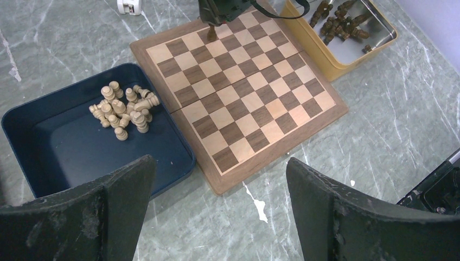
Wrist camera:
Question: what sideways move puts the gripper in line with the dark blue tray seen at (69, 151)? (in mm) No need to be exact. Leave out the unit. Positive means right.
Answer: -229

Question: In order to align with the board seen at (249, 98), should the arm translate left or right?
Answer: right

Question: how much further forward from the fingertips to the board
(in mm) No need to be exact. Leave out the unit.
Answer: 215

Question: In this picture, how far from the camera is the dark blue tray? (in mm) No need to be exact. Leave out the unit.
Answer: 340

